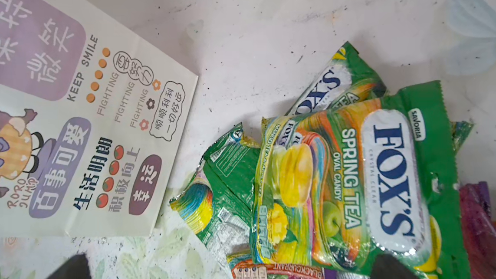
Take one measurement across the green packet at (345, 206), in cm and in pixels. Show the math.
Actual size ≈ 15.8 cm
Endpoints: (253, 219), (458, 191)
Size in the image = sqrt((458 - 253)^2 + (219 - 191)^2) = 207 px
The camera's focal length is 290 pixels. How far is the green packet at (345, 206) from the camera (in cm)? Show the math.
Distance from the camera = focal length * actual size / size in the image = 290 * 15.8 / 207 = 22.1 cm
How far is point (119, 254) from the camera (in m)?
0.406
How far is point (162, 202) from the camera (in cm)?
39.2
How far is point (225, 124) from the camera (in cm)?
37.7
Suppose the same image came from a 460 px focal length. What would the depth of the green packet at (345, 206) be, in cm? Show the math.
Distance from the camera = focal length * actual size / size in the image = 460 * 15.8 / 207 = 35.1 cm
